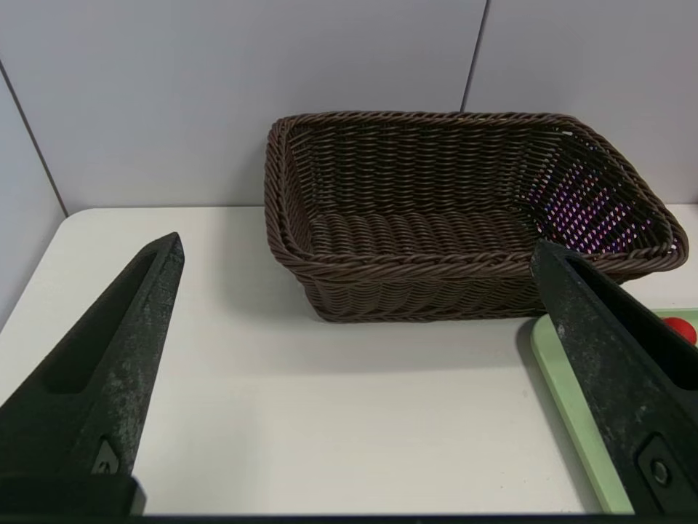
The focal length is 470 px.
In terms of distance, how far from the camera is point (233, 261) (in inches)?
17.18

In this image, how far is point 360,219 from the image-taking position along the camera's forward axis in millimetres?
475

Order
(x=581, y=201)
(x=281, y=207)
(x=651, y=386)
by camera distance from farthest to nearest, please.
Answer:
1. (x=581, y=201)
2. (x=281, y=207)
3. (x=651, y=386)

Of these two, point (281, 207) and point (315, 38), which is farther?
point (315, 38)

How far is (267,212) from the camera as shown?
1.078 feet

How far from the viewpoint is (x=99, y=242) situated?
0.444 meters

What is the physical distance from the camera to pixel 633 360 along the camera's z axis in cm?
8.4

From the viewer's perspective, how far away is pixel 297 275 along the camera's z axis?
1.003 ft

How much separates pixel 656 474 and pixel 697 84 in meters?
0.502

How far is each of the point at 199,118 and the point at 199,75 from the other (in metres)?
0.041

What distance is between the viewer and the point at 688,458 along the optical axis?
0.236 feet

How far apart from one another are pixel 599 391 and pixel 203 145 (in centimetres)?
42.1

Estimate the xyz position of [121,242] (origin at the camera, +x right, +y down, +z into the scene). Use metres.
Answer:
(-0.224, -0.019, 0.445)

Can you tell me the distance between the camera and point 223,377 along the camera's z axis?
34.6 centimetres

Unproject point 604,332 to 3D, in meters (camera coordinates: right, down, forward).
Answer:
(0.049, 0.013, 0.092)

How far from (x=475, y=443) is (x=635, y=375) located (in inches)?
10.35

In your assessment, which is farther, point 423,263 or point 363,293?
point 363,293
